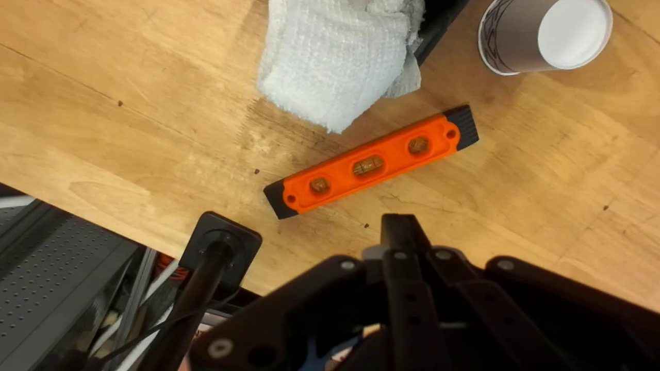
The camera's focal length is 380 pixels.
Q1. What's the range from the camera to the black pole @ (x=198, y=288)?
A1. 14.1 inches

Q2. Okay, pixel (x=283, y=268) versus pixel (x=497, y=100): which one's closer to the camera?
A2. pixel (x=497, y=100)

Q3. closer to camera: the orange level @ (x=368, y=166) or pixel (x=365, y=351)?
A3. pixel (x=365, y=351)

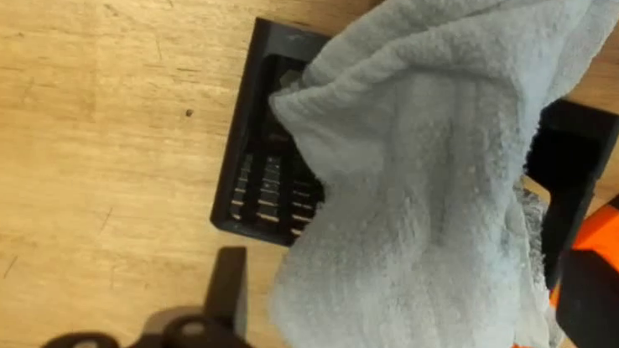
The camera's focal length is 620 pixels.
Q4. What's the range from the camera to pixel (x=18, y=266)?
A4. 14.6 inches

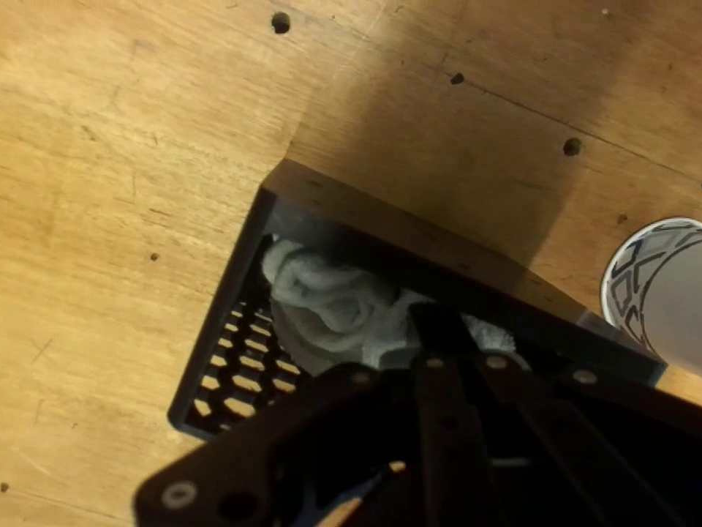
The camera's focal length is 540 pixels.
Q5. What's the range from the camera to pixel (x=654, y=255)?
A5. 10.9 inches

